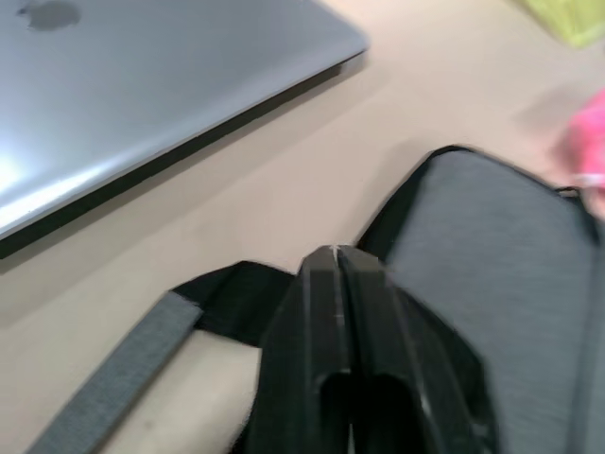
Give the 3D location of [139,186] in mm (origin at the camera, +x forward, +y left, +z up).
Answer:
(158, 70, 17)

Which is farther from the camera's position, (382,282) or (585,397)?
(585,397)

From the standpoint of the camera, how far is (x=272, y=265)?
0.154 m

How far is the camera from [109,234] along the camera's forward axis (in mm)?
144

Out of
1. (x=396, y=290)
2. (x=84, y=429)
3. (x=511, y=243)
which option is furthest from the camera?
(x=511, y=243)

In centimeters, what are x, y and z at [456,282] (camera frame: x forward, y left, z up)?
(13.6, -5.7, -2.1)

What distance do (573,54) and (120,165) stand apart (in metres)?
0.393

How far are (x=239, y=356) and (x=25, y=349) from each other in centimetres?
6.9

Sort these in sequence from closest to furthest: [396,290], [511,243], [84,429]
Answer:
1. [396,290]
2. [84,429]
3. [511,243]

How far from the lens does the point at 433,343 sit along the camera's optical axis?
6.5cm

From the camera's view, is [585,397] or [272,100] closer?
[585,397]

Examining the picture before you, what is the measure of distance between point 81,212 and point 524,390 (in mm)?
174

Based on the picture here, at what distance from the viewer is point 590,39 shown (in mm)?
358

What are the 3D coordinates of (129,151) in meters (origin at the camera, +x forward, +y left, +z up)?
(0.143, 0.067, 0.028)

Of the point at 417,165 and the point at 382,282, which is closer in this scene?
the point at 382,282

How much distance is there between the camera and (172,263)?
144mm

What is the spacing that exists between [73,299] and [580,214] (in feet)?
0.725

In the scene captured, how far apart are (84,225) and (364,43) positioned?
0.596 ft

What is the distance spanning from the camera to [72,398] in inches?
4.48

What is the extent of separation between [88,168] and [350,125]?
0.440 ft

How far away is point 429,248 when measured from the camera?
5.59 inches

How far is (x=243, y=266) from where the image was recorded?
0.489ft

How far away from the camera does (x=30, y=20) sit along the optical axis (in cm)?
16.6
